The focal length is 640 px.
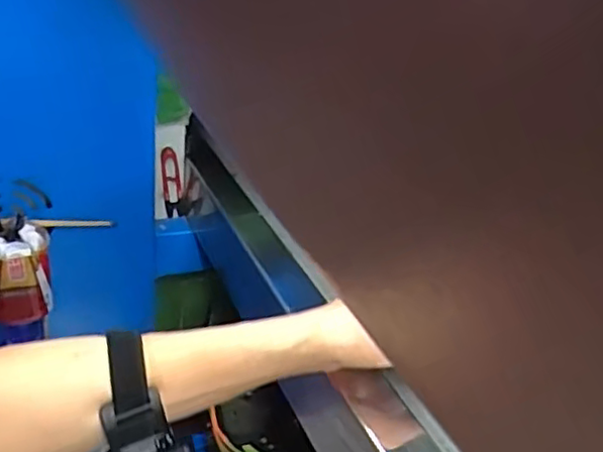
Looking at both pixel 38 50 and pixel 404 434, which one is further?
pixel 38 50

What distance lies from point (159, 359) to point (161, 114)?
1.272ft

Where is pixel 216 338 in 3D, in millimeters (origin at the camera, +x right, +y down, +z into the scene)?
(-54, 71, 407)

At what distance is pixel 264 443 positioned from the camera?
823mm

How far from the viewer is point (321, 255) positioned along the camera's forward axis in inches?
33.74

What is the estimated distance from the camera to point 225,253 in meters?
0.774

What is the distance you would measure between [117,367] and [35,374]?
4.5 cm

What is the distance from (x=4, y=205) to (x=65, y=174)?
0.341 feet

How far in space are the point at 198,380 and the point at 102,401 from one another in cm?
5.8

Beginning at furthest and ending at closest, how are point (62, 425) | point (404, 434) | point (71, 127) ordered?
point (71, 127) → point (404, 434) → point (62, 425)

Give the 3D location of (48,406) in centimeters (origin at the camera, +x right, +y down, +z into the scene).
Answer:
(-14.4, 10.2, 36.3)

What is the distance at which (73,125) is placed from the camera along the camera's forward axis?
2.401ft

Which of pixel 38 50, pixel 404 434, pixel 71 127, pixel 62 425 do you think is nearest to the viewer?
pixel 62 425

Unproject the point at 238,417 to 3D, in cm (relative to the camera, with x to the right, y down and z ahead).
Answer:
(-8.0, 24.4, 81.8)

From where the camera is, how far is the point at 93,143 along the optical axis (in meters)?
0.728

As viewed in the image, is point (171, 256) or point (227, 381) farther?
point (171, 256)

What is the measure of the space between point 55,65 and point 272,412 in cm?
48.5

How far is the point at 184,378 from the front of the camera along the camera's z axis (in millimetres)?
394

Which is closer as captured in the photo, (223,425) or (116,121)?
(116,121)

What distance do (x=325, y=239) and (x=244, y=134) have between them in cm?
19.0

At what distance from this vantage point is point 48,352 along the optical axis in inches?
14.90

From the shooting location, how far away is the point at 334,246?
85.6 centimetres

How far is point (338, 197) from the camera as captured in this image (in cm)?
84.4
